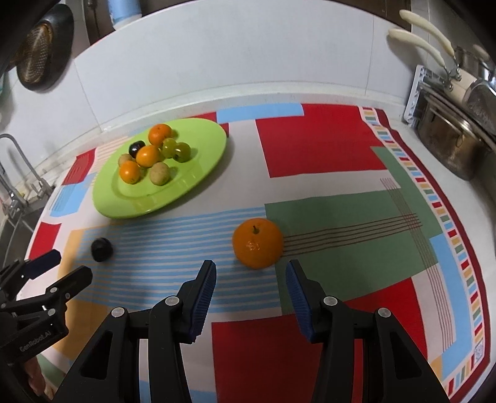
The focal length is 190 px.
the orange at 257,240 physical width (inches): 1.5
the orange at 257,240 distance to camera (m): 0.135
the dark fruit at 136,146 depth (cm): 25.3
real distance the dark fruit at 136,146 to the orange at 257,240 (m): 0.255
